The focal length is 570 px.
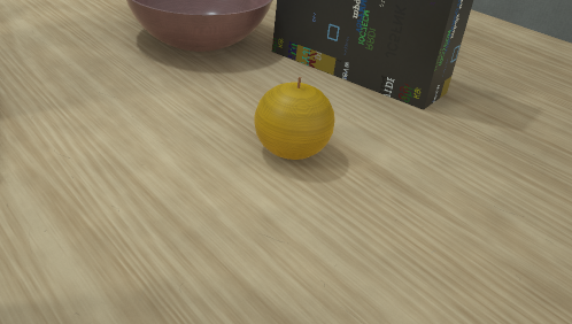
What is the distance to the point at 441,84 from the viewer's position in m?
0.66

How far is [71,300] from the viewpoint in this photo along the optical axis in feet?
1.20

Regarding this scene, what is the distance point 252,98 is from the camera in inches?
24.74

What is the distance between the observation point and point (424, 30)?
0.61 m

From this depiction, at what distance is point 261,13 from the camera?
0.69 m
